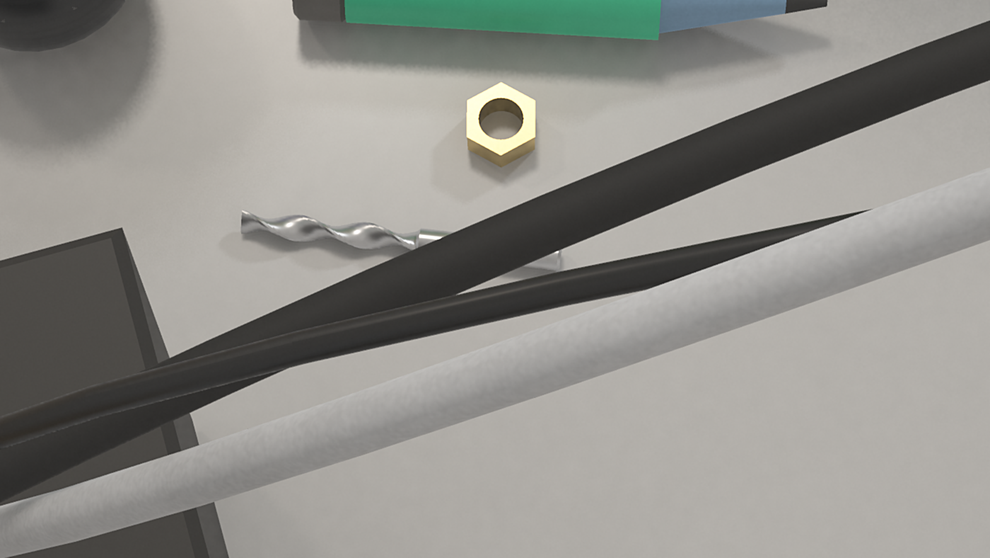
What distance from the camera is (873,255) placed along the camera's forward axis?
0.29m

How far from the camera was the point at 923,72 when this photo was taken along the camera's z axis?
43.1 centimetres

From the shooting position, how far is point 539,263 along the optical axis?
1.940 feet

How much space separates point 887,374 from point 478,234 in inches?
7.20

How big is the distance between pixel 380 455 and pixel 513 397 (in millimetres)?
278

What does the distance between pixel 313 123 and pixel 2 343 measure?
13.9cm

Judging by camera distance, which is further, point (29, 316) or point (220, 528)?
point (220, 528)

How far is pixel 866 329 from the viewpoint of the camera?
0.59 meters

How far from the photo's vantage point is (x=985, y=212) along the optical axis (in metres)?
0.29

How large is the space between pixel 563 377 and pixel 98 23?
1.003 ft

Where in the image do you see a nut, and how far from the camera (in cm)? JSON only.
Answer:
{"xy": [496, 103], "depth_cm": 60.2}

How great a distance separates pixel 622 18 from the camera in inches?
23.50

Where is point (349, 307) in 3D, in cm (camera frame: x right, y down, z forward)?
(-1.9, 0.4, 42.0)

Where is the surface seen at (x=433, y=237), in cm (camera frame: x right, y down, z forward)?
(-1.1, -0.8, 59.2)

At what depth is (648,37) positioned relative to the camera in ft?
1.97

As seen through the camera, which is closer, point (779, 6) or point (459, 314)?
point (459, 314)

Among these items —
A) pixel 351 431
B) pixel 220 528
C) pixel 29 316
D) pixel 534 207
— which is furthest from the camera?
pixel 220 528

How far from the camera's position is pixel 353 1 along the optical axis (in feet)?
1.96
